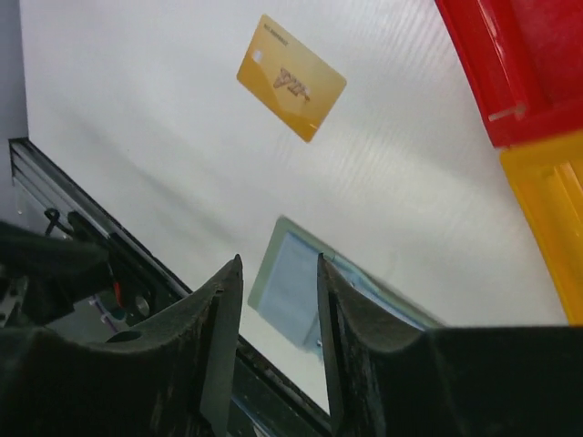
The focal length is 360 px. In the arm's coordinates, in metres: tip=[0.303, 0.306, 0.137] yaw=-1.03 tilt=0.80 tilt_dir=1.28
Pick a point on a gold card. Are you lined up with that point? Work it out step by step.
Gold card: at (282, 72)
Where the gripper would land if it went straight down: (389, 202)
Gap right in the image ≈ -0.088 m
Gap up in the image ≈ 0.088 m
Image right, in the arm's axes = (cos(yaw), sin(yaw)) = (cos(-1.03), sin(-1.03)) = (0.515, -0.857)
Image up, in the arm's axes = (-sin(yaw), cos(yaw)) = (0.857, 0.515)
Move = gap right × image right + gap up × image up = -0.088 × (0.515, -0.857) + 0.088 × (0.857, 0.515) = (0.030, 0.121) m
Target = tip + move = (0.303, 0.306) + (0.030, 0.121) = (0.333, 0.427) m
Distance to move = √(0.030² + 0.121²) = 0.125 m
Lined up (within 0.02 m)? 0.125 ≥ 0.02, so no
